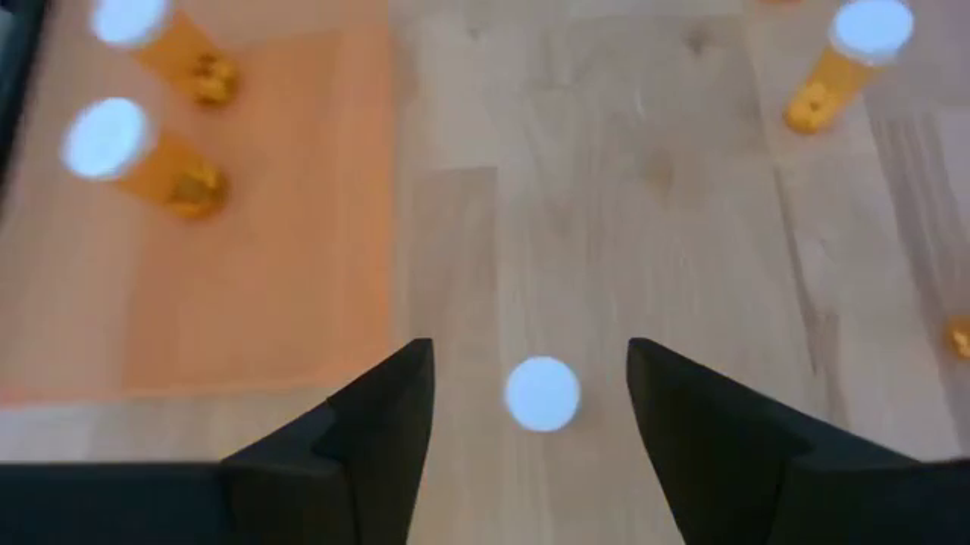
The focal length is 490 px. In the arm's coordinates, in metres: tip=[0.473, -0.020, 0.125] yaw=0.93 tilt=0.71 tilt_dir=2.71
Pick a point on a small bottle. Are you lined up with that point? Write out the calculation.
Small bottle: at (541, 392)
Where the gripper would land if lowered vertically: (553, 395)
Offset right in the image ≈ -0.005 m
Offset up in the image ≈ 0.001 m
Image right, in the arm's axes = (cos(yaw), sin(yaw)) = (cos(0.93), sin(0.93)) = (0.598, 0.802)
Image up, in the arm's axes = (-sin(yaw), cos(yaw)) = (-0.802, 0.598)
Move = offset right × image right + offset up × image up = -0.005 × (0.598, 0.802) + 0.001 × (-0.802, 0.598) = (-0.004, -0.003) m
New position = tip + move = (0.473, -0.020) + (-0.004, -0.003) = (0.469, -0.023) m
Distance to move = √((-0.004)² + (-0.003)²) = 0.005 m
Lined up (within 0.02 m)? 0.005 < 0.02, so yes
